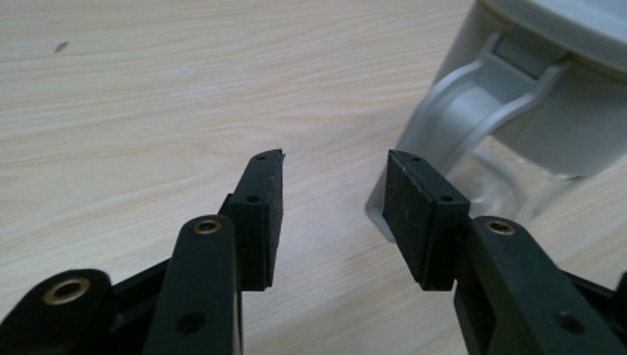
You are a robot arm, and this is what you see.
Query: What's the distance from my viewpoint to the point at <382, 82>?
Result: Approx. 256 mm
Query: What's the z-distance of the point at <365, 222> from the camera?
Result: Approx. 174 mm
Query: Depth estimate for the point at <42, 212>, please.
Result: Approx. 156 mm
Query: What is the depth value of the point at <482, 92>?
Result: Approx. 104 mm
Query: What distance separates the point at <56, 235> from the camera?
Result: Approx. 149 mm
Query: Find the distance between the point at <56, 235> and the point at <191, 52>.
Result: Approx. 163 mm
